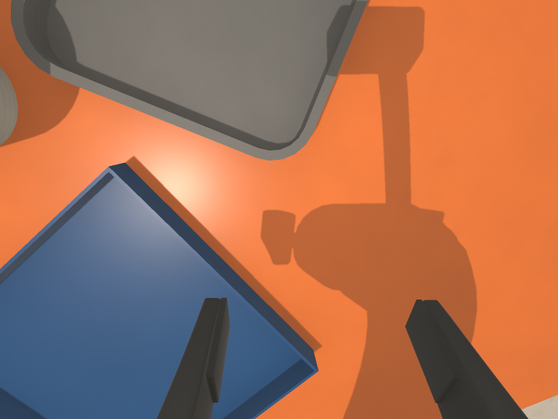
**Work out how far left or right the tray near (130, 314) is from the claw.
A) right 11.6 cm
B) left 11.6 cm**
B

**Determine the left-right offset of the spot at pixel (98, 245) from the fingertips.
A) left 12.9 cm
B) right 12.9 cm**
A

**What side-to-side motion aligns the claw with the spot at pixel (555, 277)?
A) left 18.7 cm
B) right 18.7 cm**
B

